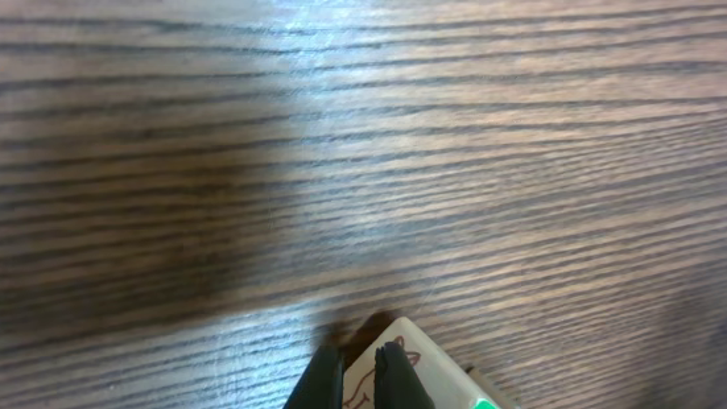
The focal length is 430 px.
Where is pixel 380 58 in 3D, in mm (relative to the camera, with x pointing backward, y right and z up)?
(-107, 4, 36)

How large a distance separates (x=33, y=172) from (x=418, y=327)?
10.3 cm

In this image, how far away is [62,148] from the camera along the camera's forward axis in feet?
0.296

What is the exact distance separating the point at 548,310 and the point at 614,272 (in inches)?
1.07

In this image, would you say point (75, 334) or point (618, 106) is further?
point (618, 106)

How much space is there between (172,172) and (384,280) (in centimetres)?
6.1

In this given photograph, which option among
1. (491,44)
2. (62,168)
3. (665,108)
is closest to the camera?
(62,168)

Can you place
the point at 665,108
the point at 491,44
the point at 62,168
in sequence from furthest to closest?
the point at 665,108, the point at 491,44, the point at 62,168

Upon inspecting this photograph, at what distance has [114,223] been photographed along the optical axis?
9.6 cm

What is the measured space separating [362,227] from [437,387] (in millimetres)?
43

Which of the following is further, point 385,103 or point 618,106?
point 618,106

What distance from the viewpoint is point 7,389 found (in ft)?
0.313

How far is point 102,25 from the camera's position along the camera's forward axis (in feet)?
0.290

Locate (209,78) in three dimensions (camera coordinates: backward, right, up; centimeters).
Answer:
(-9.6, -3.5, 2.8)

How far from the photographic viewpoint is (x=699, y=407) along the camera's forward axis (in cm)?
17.1

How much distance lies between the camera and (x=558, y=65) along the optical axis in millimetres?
122

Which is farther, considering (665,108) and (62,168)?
(665,108)

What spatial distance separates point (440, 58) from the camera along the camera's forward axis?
0.112 metres

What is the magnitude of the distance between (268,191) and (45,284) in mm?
54

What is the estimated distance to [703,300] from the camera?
16.0cm

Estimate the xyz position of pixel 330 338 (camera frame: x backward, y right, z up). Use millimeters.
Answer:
(-117, -9, -37)

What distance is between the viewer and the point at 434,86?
11.2 centimetres
